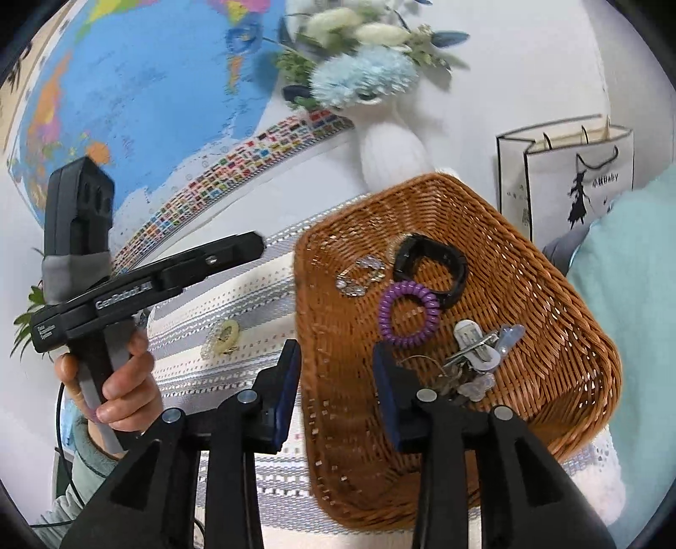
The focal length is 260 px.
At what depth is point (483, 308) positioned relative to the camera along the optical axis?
7.60 inches

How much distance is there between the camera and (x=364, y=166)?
11.63 inches

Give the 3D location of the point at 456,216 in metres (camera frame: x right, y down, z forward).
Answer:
(0.123, -0.067, 0.243)

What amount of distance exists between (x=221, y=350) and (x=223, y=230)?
23.3 cm

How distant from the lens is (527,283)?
0.151 meters

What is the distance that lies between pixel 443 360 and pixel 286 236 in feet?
1.103

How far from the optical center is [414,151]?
266mm

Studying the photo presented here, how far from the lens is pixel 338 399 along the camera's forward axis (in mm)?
168

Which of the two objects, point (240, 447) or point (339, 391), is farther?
point (339, 391)

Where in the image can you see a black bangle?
[431,262]

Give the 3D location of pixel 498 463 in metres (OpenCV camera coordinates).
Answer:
(0.042, 0.048, 0.046)

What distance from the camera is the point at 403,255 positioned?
211 millimetres

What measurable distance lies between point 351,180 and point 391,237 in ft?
0.519

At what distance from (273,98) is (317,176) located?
0.486 ft

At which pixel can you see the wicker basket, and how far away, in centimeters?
[507,237], 16.7 centimeters

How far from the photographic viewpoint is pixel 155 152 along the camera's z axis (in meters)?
0.328

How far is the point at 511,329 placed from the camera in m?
0.154

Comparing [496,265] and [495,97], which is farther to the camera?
[495,97]

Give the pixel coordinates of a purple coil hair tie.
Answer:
(408,315)

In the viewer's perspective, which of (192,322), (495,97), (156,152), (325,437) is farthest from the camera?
(192,322)
